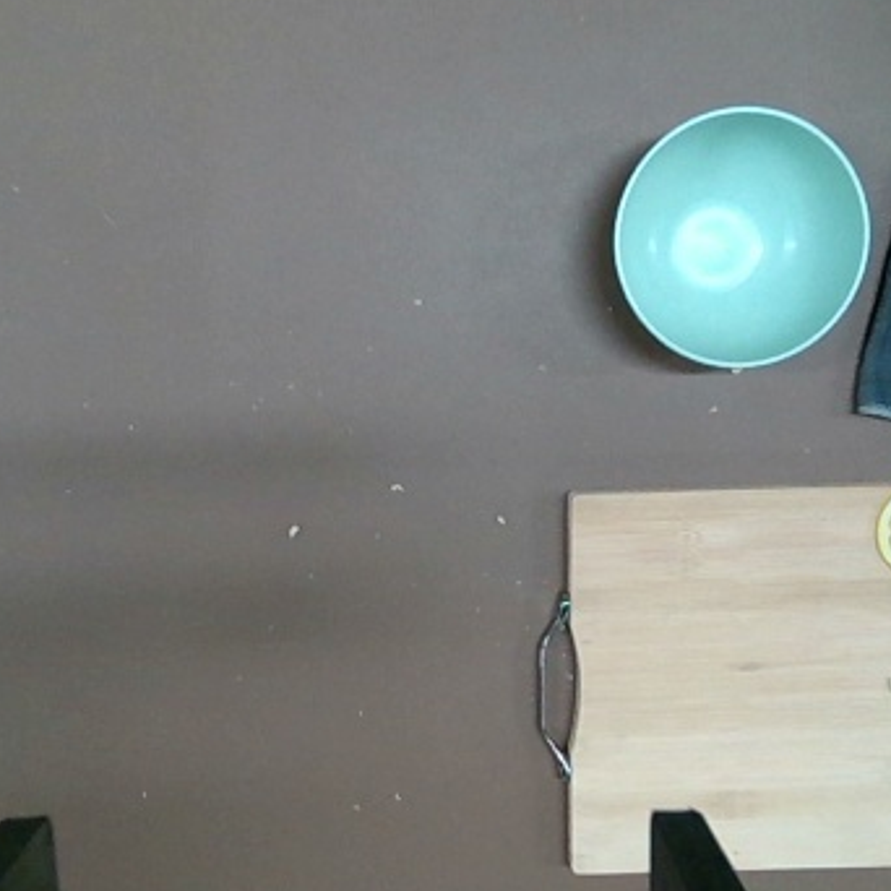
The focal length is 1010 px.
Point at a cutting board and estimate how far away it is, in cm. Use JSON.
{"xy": [772, 686], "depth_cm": 59.6}
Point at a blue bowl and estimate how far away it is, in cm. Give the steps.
Location: (743, 209)
Edge pixels: (742, 108), (742, 366)
Size in the image = 366 - 108 = 258 px
Physical size ~ 13.5 cm
Depth = focal length * physical size / size in the image = 1010 * 13.5 / 258 = 52.8 cm
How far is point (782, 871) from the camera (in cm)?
61.9
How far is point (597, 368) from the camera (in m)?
0.581
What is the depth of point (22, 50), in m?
0.555
